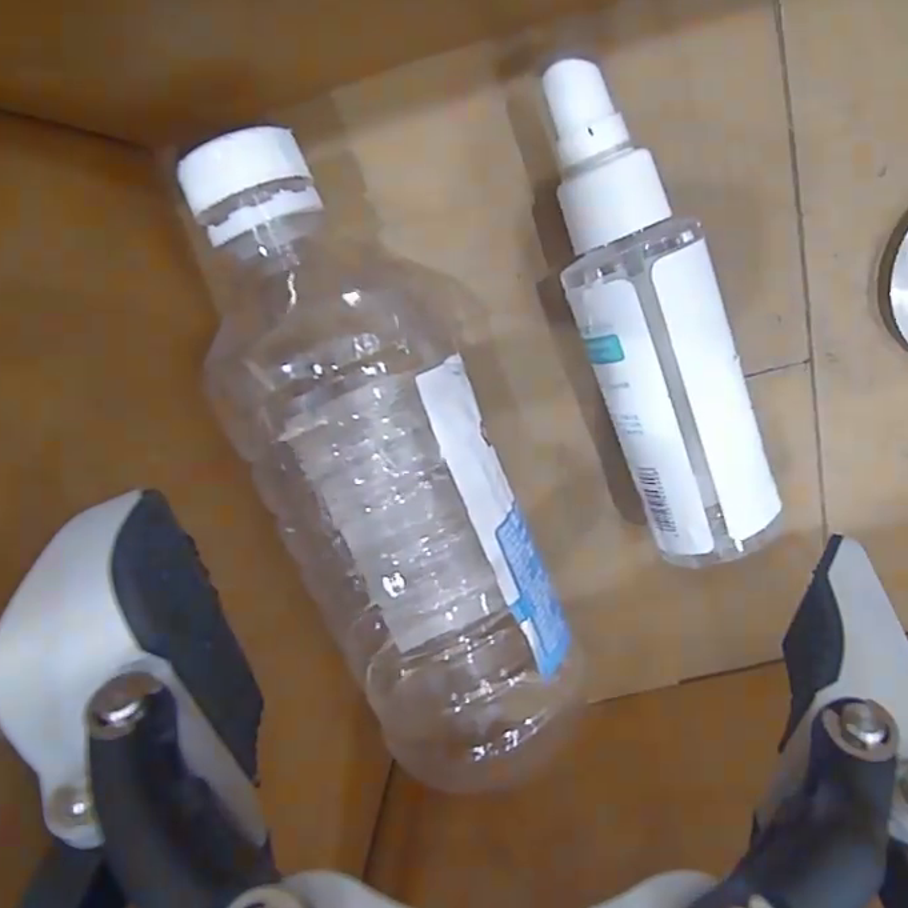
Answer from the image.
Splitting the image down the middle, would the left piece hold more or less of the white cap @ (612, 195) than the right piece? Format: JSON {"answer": "less"}
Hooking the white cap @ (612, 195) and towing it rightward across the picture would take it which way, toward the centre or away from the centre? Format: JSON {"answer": "away from the centre"}
